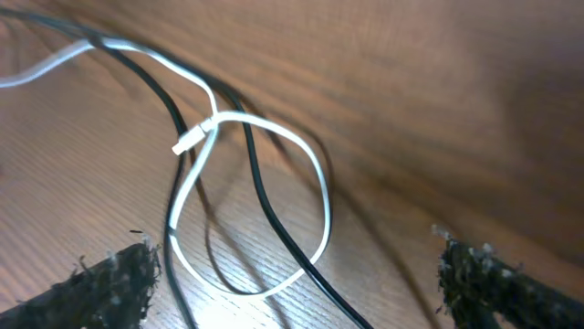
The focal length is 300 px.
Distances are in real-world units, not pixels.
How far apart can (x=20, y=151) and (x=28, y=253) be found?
0.298ft

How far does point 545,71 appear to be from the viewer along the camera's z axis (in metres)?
0.172

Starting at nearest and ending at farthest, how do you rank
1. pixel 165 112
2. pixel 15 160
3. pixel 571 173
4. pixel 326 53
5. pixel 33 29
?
pixel 571 173 → pixel 326 53 → pixel 165 112 → pixel 15 160 → pixel 33 29

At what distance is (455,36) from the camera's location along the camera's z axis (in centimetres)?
19.0

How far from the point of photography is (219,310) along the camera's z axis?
0.611ft

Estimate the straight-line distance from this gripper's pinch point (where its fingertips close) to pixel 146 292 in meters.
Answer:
0.046

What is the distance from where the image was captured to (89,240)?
0.220 m

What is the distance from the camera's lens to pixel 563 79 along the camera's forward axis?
0.555 ft

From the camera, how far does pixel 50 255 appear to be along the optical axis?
0.225m

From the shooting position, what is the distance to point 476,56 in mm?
184

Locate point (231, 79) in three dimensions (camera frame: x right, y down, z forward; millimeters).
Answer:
(-43, -63, 222)

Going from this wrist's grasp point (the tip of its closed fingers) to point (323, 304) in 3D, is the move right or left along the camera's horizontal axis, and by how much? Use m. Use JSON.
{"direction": "right", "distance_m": 0.020}

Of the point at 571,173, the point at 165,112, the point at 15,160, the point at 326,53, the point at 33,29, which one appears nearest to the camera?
the point at 571,173

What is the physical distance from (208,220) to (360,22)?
174 mm

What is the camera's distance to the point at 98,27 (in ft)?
0.876

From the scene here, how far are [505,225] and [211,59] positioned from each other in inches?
8.78

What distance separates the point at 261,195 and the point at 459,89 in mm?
141

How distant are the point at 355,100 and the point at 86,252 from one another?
0.736ft

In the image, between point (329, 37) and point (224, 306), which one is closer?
point (224, 306)

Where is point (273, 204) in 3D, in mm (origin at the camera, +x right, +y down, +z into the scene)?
(-10, 27, 193)

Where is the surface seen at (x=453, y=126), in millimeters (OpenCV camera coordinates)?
(99, -22, 178)

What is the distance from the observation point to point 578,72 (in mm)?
168

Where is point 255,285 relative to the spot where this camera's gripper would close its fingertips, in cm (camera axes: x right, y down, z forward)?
(-2.1, 4.2, 9.0)

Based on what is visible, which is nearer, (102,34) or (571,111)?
(571,111)

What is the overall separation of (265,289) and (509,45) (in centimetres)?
21.3

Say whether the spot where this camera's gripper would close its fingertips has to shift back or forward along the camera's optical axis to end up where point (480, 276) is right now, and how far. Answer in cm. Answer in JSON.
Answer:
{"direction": "back", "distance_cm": 2.1}

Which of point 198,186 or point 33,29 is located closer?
point 198,186
